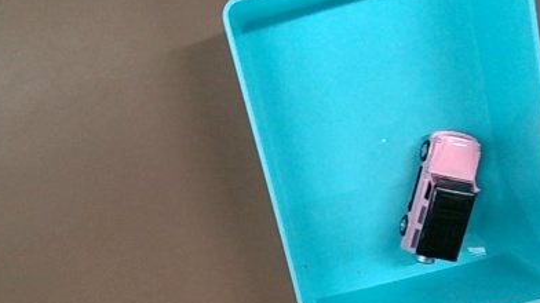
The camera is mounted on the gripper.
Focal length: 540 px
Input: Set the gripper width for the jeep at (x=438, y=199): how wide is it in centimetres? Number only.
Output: 5.5
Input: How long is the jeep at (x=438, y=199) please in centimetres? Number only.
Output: 12.4
